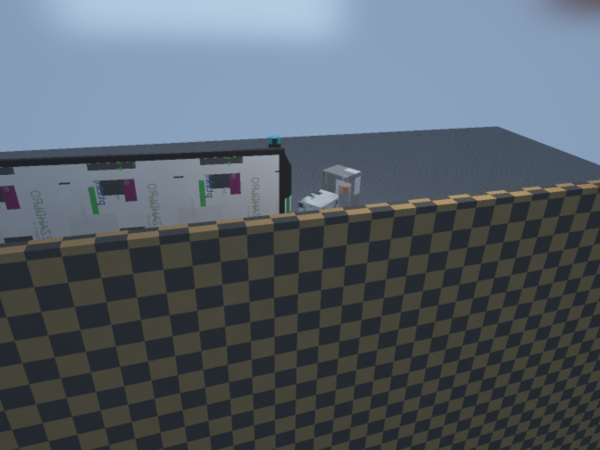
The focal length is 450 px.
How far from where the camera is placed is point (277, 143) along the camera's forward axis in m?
1.14

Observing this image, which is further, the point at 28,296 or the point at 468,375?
the point at 468,375

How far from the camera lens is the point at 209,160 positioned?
64.6cm

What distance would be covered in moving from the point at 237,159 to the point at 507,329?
1.490 feet

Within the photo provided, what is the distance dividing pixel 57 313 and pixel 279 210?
0.36 metres

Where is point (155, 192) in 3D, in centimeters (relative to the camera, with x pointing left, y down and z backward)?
(20.5, -4.7, -64.9)

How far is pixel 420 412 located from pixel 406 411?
2.5 centimetres

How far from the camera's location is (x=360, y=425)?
614 millimetres

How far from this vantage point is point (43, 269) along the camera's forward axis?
1.289 ft

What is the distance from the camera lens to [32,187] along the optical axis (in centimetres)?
60.9

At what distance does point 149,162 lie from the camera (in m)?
0.63

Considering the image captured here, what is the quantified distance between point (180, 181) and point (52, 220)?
17.9 centimetres

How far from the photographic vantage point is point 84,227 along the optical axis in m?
0.65

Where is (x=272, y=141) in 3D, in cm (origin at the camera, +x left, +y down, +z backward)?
(6.8, -21.1, -113.4)

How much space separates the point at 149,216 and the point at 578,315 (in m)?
0.66

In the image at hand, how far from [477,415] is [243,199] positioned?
497 millimetres

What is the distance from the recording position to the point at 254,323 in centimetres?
48.4

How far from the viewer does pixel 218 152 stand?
2.115 feet

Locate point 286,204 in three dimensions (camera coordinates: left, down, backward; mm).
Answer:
(36, -54, -1194)
